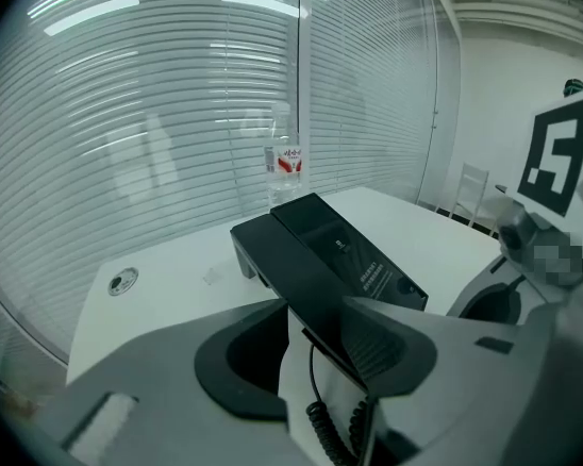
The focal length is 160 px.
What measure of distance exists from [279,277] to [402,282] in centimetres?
13.3

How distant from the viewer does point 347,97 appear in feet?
1.295

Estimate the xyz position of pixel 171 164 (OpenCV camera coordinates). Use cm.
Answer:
(-25.9, -14.1, 28.8)

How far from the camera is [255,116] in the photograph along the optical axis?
32.5 centimetres

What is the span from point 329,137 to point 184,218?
0.464m

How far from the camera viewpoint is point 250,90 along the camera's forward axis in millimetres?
287

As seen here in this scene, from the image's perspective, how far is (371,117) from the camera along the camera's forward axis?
479mm

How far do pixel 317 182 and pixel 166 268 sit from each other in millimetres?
453

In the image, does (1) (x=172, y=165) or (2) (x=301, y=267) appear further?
(1) (x=172, y=165)

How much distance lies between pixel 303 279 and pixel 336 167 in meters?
0.485

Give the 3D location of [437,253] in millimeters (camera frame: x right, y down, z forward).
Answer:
(278, 45, 236)

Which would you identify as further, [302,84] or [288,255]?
[302,84]

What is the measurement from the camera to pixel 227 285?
22.3 cm

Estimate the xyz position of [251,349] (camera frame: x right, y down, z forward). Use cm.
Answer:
(-2.2, 6.0, 7.3)

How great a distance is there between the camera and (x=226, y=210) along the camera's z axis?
0.401 metres

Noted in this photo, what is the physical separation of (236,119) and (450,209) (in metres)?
2.566

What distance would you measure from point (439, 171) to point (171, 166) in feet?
6.655

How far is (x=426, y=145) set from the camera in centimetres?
79.7

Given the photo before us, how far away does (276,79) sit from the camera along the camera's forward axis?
0.294m

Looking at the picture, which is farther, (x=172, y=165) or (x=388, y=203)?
(x=388, y=203)

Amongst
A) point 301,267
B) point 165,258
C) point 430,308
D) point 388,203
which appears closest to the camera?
point 301,267

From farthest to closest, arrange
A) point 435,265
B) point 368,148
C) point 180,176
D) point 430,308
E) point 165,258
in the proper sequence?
point 368,148, point 180,176, point 165,258, point 435,265, point 430,308

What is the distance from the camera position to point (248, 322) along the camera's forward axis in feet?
0.254
